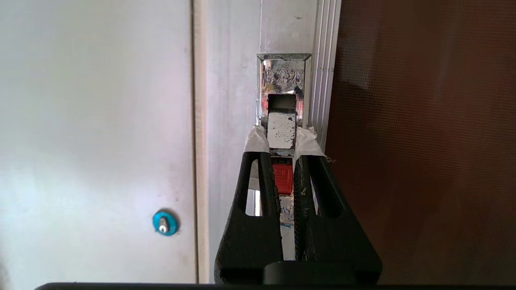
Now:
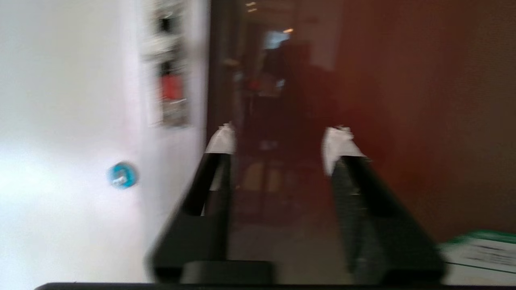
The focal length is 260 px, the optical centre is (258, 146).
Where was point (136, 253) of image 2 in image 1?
out of view
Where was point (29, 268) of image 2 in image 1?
out of view
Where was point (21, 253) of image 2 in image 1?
out of view
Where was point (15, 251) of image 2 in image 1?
out of view
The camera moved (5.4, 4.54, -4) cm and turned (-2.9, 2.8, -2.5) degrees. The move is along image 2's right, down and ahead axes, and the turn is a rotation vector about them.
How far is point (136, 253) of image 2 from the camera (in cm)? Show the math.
In image 1: out of view, so can't triangulate
Estimated depth ~ 50.6 cm
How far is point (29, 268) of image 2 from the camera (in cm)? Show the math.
In image 1: out of view, so can't triangulate
Estimated depth ~ 56.2 cm
